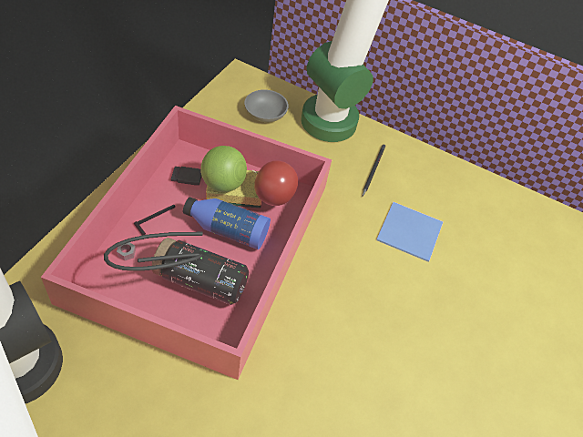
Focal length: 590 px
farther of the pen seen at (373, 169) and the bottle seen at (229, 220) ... the pen
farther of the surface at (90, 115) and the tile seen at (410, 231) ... the surface at (90, 115)
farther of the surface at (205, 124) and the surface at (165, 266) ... the surface at (205, 124)
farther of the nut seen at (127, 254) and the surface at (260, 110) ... the surface at (260, 110)
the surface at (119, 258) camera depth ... 36.6 inches
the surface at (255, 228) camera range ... 36.7 inches
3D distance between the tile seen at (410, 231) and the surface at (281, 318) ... 11.4 inches
